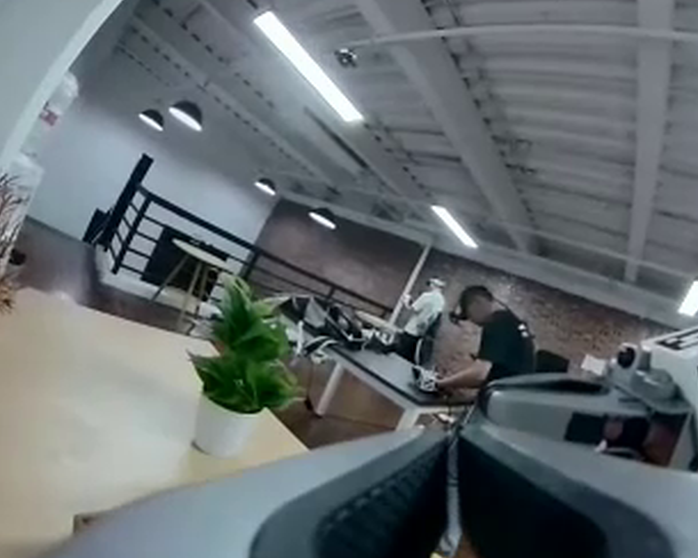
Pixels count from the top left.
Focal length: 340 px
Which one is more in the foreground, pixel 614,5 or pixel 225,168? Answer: Pixel 614,5 is closer.
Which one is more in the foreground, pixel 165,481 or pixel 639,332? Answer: Pixel 165,481 is closer.
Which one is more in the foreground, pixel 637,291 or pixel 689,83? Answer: Pixel 689,83 is closer.
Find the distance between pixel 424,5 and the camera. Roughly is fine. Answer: That's 1.9 metres.
